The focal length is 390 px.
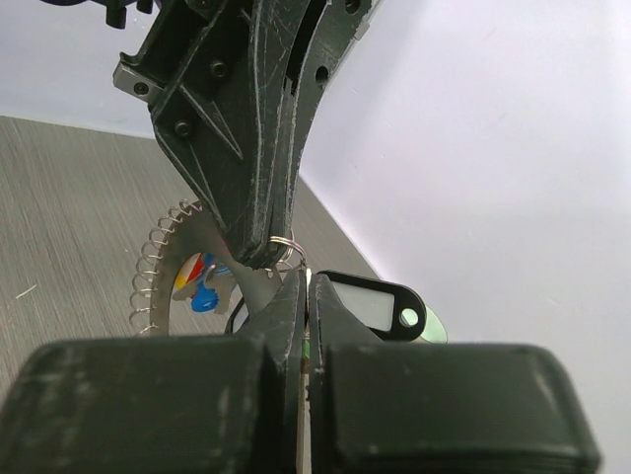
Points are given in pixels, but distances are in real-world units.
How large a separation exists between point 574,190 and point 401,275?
347mm

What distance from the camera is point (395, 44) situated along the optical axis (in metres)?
0.81

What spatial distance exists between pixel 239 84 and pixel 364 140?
0.74 meters

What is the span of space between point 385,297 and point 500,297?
0.63 m

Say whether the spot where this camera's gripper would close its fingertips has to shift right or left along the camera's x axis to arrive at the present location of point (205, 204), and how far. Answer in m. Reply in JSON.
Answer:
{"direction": "left", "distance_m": 0.040}

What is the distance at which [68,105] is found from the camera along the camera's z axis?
624 mm

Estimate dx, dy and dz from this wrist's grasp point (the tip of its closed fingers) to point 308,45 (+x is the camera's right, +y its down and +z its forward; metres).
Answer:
(-0.001, -0.093, 0.002)

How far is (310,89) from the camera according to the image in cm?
15.4

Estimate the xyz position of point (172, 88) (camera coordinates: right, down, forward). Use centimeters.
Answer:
(-6.0, -6.1, 15.9)

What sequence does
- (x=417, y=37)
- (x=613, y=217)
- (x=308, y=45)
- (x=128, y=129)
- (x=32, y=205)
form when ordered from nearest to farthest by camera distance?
1. (x=308, y=45)
2. (x=32, y=205)
3. (x=613, y=217)
4. (x=128, y=129)
5. (x=417, y=37)

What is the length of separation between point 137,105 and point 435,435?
788 millimetres

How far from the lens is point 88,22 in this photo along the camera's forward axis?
563 mm

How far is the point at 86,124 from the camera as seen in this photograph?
25.03 inches

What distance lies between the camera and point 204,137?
0.531 feet

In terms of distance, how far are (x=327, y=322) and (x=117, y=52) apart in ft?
2.27

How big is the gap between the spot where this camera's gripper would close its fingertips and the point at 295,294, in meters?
0.04

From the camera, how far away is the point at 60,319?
1.284ft

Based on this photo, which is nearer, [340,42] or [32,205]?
[340,42]

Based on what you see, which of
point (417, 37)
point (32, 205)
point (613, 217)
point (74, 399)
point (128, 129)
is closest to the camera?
point (74, 399)

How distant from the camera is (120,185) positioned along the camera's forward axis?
1.899 feet

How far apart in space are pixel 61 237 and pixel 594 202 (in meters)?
0.75

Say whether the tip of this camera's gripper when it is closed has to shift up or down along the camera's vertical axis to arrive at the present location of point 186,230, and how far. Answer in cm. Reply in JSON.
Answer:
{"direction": "up", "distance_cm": 2.1}

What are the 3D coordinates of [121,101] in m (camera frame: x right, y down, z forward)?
(-0.344, -0.238, 0.674)

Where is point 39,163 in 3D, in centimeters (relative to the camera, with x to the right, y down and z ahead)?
(-37.7, -10.0, 52.0)

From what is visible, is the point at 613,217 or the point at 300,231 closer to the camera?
the point at 613,217

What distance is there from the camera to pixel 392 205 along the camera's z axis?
0.82 meters

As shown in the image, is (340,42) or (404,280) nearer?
(340,42)
